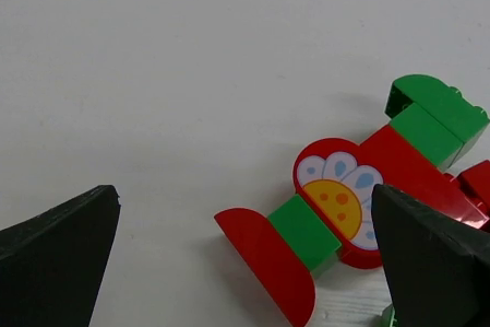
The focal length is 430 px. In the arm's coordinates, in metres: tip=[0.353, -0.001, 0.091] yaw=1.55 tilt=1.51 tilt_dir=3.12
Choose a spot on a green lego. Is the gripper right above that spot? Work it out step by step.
Green lego: at (441, 147)
Spot straight below the gripper: (244, 249)
Error right in the image ≈ 0.093 m
Error up in the image ≈ 0.044 m
Image right, in the arm's axes = (cos(yaw), sin(yaw)) = (cos(1.55), sin(1.55)) = (0.021, 1.000)
Image up, in the arm's axes = (-sin(yaw), cos(yaw)) = (-1.000, 0.021)
Move = error right * image right + error up * image up = 0.093 * (0.021, 1.000) + 0.044 * (-1.000, 0.021) = (-0.042, 0.094) m
Target = tip + move = (0.353, -0.001) + (-0.042, 0.094) = (0.311, 0.093) m
Length of the move = sqrt((-0.042)^2 + 0.094^2) = 0.103 m
Lined up (within 0.02 m)? 0.103 >= 0.02, so no
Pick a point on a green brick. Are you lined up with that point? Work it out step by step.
Green brick: at (297, 223)
Spot straight below the gripper: (244, 249)
Error right in the image ≈ 0.024 m
Error up in the image ≈ 0.010 m
Image right, in the arm's axes = (cos(yaw), sin(yaw)) = (cos(1.55), sin(1.55)) = (0.021, 1.000)
Image up, in the arm's axes = (-sin(yaw), cos(yaw)) = (-1.000, 0.021)
Move = error right * image right + error up * image up = 0.024 * (0.021, 1.000) + 0.010 * (-1.000, 0.021) = (-0.009, 0.024) m
Target = tip + move = (0.353, -0.001) + (-0.009, 0.024) = (0.344, 0.023) m
Length of the move = sqrt((-0.009)^2 + 0.024^2) = 0.026 m
Lined up (within 0.02 m)? 0.026 >= 0.02, so no
